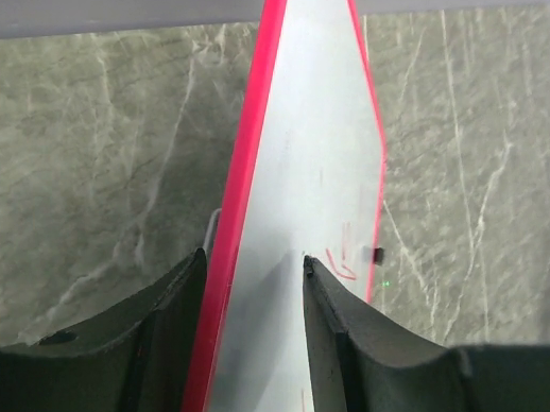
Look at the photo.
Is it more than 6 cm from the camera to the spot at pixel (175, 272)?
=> yes
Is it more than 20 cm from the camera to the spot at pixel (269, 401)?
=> no
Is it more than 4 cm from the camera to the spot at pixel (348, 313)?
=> yes
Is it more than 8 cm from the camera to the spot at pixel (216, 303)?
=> yes
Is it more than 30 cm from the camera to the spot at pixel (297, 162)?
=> no
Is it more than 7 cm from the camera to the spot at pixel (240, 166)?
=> yes
